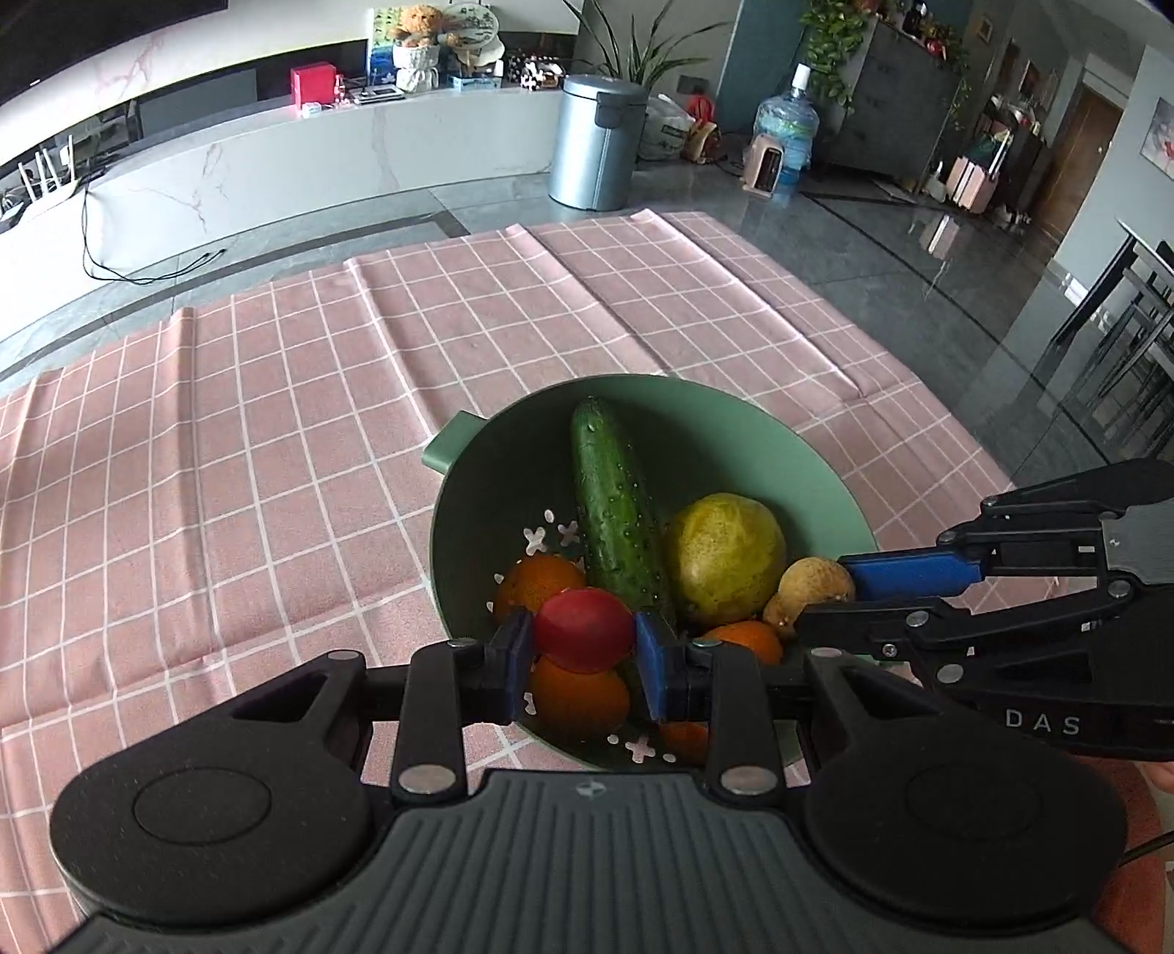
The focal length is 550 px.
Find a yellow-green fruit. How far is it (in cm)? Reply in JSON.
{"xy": [723, 544], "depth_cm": 24.5}
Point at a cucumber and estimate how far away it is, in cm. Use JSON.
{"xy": [621, 538], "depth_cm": 24.2}
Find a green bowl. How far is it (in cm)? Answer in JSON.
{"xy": [507, 492], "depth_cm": 26.2}
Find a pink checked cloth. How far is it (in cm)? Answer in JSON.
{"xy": [218, 492], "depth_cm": 28.1}
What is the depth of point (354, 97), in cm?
117.9
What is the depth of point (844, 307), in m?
1.404
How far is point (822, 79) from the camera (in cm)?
184.5
